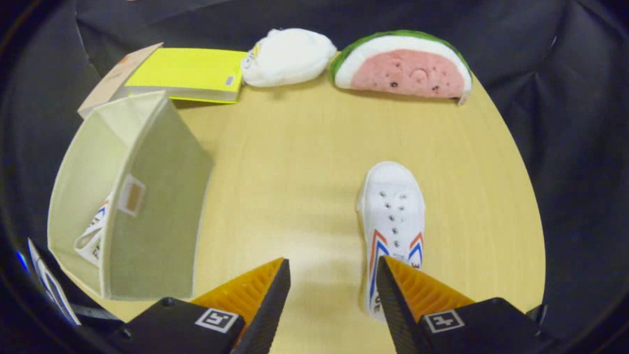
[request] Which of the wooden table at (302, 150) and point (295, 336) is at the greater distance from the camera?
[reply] the wooden table at (302, 150)
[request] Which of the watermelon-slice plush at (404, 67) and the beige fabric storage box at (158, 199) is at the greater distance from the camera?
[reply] the watermelon-slice plush
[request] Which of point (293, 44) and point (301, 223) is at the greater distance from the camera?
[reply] point (293, 44)
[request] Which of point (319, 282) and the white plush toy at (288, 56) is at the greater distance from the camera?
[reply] the white plush toy at (288, 56)
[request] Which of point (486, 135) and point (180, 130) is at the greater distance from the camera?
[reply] point (486, 135)
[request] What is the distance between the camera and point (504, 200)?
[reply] 300 millimetres
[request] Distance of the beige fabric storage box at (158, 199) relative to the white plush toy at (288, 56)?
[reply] 351 millimetres
